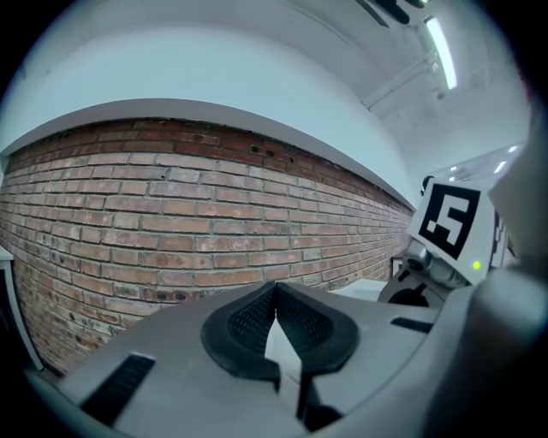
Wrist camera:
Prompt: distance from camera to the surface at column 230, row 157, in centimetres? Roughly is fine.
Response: 49 centimetres

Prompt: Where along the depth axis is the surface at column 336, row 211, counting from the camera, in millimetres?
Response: 724 millimetres

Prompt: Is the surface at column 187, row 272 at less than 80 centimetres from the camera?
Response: Yes

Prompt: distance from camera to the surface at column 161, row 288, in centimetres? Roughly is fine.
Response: 31 centimetres

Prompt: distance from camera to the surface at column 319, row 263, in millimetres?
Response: 607 millimetres

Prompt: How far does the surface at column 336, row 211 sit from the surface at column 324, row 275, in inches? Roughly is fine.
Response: 15 inches

